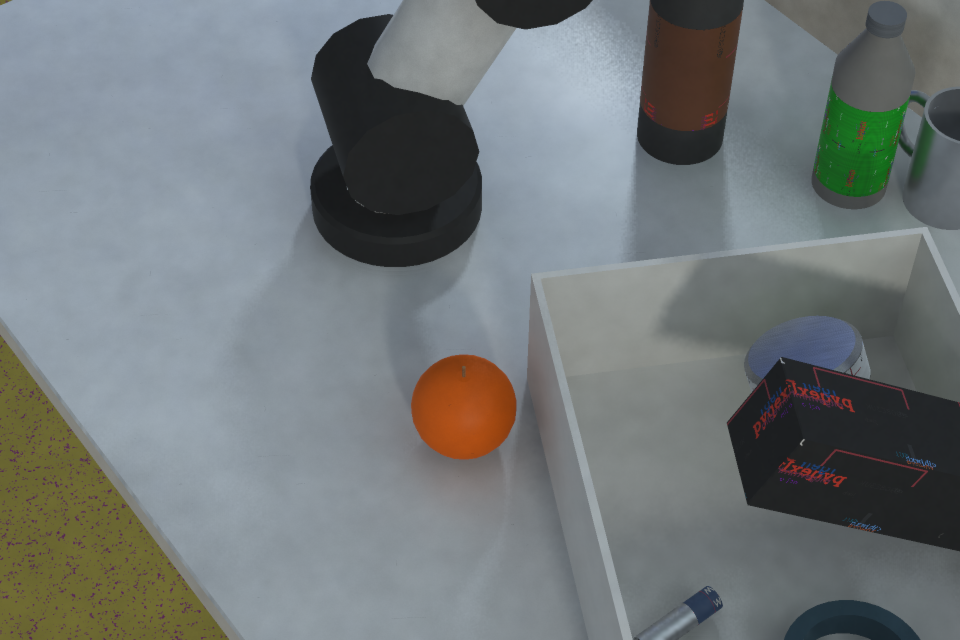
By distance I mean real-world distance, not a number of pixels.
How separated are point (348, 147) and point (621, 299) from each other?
240mm

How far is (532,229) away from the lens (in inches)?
58.06

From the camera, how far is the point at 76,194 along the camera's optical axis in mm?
1499

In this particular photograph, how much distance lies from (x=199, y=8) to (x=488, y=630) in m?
0.727

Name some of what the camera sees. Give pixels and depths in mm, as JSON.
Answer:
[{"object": "mug", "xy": [934, 160], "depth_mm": 1433}]

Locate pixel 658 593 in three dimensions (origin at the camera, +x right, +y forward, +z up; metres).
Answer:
(0.125, 1.238, -0.192)

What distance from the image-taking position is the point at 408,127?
4.406 ft

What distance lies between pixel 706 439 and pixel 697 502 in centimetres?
5.9

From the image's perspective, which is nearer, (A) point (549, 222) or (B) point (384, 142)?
(B) point (384, 142)

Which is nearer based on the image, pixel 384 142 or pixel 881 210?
pixel 384 142

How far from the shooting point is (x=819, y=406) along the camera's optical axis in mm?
1106

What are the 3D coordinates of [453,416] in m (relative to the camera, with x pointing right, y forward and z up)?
(-0.019, 1.267, -0.069)

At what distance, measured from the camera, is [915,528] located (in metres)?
1.159

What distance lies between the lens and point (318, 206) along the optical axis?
4.741 feet

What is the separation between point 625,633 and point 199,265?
0.539 meters

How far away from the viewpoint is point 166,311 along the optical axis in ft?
4.633

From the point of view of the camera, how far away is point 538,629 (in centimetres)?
122.1
